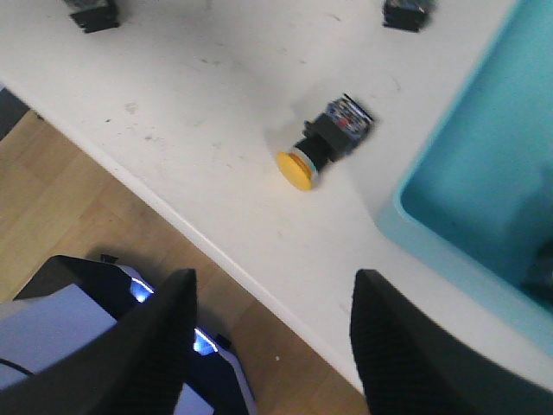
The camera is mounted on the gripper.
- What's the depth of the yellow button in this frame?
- About 317 mm
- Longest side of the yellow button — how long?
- About 37 mm
